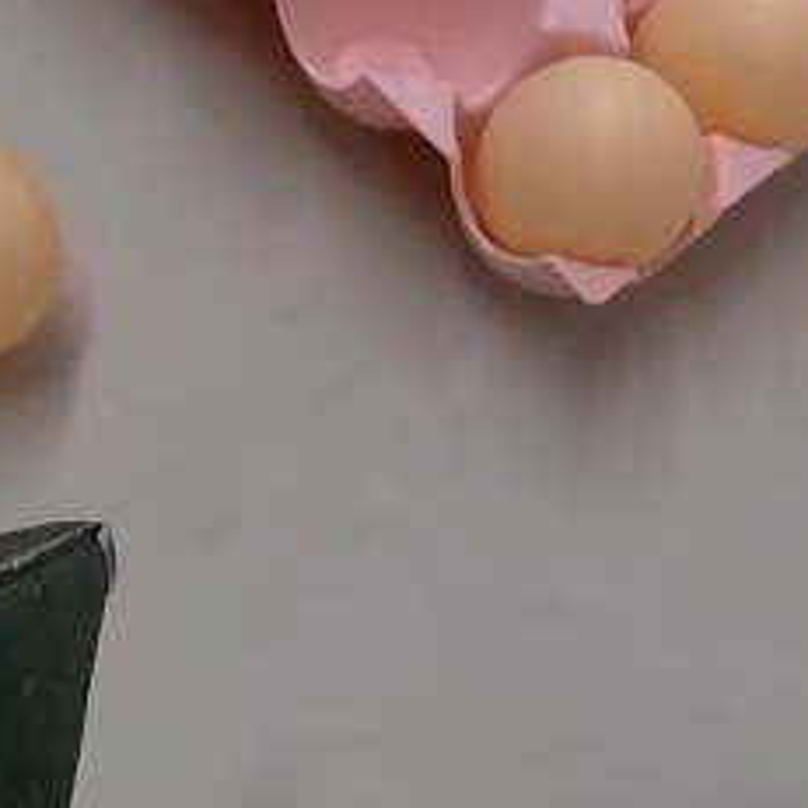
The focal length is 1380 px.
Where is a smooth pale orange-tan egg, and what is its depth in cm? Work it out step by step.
Location: (592, 152)
Edges: (473, 160), (704, 160)
Span in the image = 704 − 473 = 231 px
Real span ≈ 4.1 cm
Distance = focal length × real span ÷ span in the image = 1380 × 4.1 ÷ 231 = 24.5 cm
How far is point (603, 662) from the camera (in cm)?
21.7
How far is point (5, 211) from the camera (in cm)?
20.5
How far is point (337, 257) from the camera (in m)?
0.254
